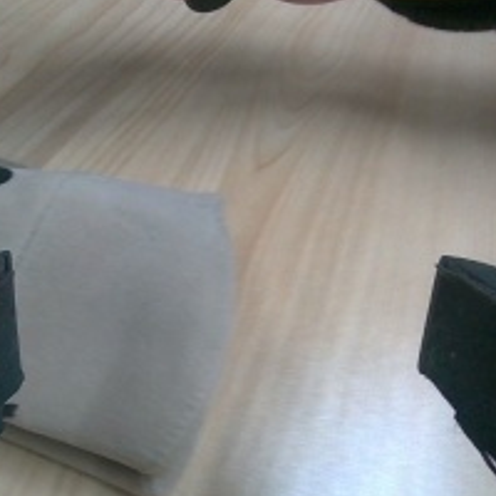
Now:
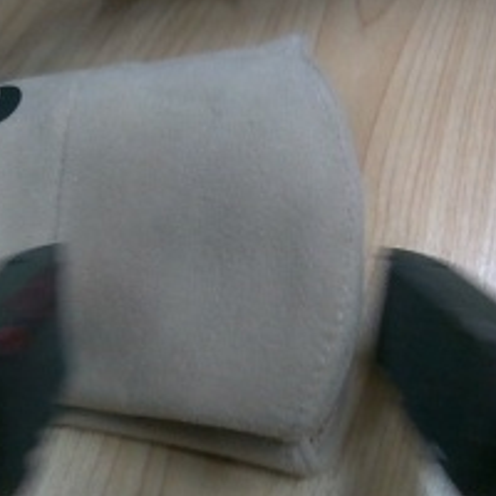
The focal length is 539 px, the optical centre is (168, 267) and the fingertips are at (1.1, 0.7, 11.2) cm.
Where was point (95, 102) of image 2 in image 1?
[70, 200]
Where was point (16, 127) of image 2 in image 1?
[3, 196]
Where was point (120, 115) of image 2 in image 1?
[85, 215]
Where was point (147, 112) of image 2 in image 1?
[104, 220]
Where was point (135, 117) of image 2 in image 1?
[95, 221]
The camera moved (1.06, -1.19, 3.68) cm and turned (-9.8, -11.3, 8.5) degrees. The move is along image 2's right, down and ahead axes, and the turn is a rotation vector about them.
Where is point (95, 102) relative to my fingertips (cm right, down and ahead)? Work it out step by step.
In image 1: (70, 200)
Lens distortion: small
Without the rotation = (70, 200) rotated by (9.8, 11.3, -8.5) degrees = (160, 113)
Disparity in x = 160 - 95 = 65 px
Pixels from centre = 160 - 168 = -8 px
Depth = (focal length · move right - pixels from centre · move ahead) / disparity = (539 · 1.06 - (-8) · 3.68) / 65 = (571.34 - (-29.44)) / 65 = 600.78 / 65 = 9.2 cm
Right of the camera = (x - centre x) · depth / focal length = (95 - 168) · 9.2 / 539 = -1.2 cm
Down from the camera = (y - centre y) · depth / focal length = (102 - 267) · 9.2 / 539 = -2.8 cm
From the fingertips = (right, down, depth) - fingertips = (-1.2, -2.8, 9.2) - (1.1, 0.7, 11.2) = (-2.3, -3.5, -2.0) cm
Between the fingers? no
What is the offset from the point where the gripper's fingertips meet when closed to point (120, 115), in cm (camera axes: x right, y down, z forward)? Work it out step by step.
In image 1: (85, 215)
Lens distortion: small
Without the rotation = (85, 215) rotated by (9.8, 11.3, -8.5) degrees = (177, 126)
Disparity in x = 177 - 120 = 57 px
Pixels from centre = 177 - 168 = 9 px
Depth = (focal length · move right - pixels from centre · move ahead) / disparity = (539 · 1.06 - 9 · 3.68) / 57 = (571.34 - 33.12) / 57 = 538.22 / 57 = 9.4 cm
Right of the camera = (x - centre x) · depth / focal length = (120 - 168) · 9.4 / 539 = -0.8 cm
Down from the camera = (y - centre y) · depth / focal length = (115 - 267) · 9.4 / 539 = -2.7 cm
From the fingertips = (right, down, depth) - fingertips = (-0.8, -2.7, 9.4) - (1.1, 0.7, 11.2) = (-1.9, -3.4, -1.8) cm
Between the fingers? no
